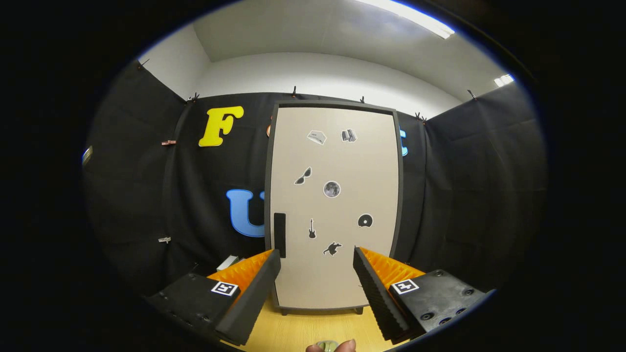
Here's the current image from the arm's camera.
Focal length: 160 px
At which pixel can you see a tall cabinet, and how far away, in cm?
(337, 205), 40 centimetres
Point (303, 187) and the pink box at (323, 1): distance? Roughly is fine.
This image doesn't seem to have a pink box in it.
At which pixel can you see a dark vertical handle, and how far away, in cm?
(279, 235), 39 centimetres
